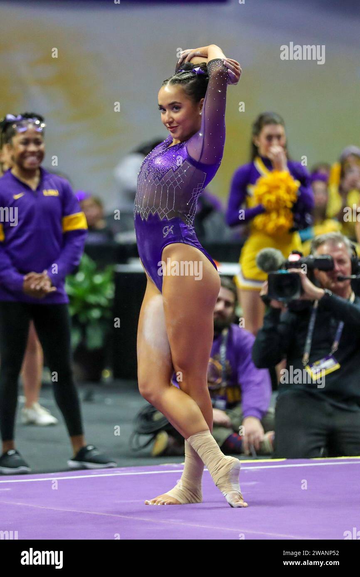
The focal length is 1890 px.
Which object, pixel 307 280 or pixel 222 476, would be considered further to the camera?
pixel 307 280

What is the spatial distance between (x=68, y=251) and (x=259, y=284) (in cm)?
232

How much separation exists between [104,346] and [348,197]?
9.93 ft

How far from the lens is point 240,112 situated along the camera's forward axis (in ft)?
79.7

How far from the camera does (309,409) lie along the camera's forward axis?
8.33 m

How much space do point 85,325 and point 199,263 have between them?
33.1 feet

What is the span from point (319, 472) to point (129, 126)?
1728cm

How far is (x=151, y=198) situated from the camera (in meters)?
6.01

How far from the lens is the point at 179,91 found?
19.8 ft

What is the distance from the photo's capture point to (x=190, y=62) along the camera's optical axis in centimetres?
630

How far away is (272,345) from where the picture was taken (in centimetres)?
856

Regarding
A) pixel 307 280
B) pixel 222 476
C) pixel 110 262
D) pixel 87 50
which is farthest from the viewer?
pixel 87 50

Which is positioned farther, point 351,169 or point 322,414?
point 351,169

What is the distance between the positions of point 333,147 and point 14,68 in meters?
4.27

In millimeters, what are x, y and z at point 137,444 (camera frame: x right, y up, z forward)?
(-237, -869, 10523)

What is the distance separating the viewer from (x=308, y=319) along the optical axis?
28.6 ft

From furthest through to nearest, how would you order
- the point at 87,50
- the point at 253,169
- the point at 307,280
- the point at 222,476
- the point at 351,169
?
1. the point at 87,50
2. the point at 351,169
3. the point at 253,169
4. the point at 307,280
5. the point at 222,476

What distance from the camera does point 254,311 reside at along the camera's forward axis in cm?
1162

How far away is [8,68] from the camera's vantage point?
910 inches

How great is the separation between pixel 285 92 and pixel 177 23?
161cm

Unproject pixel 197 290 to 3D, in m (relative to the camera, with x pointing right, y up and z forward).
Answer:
(0.05, -0.01, 5.89)

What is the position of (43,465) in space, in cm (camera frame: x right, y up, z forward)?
(-68, -88, 943)

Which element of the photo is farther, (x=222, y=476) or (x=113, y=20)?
(x=113, y=20)
